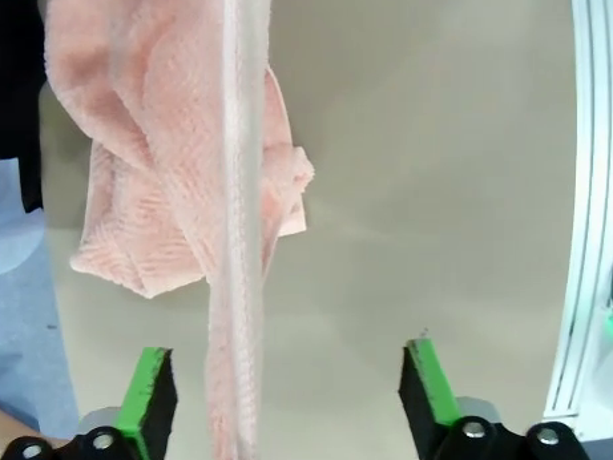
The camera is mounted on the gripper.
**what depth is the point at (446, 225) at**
approximately 476 millimeters

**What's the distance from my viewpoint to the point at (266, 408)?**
approximately 537 millimeters

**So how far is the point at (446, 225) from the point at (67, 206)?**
approximately 417 millimeters

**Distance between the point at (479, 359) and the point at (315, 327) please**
approximately 188 millimeters

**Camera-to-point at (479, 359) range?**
approximately 503 millimeters

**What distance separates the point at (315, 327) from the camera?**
approximately 509 millimeters

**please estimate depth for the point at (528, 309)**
approximately 487 millimeters

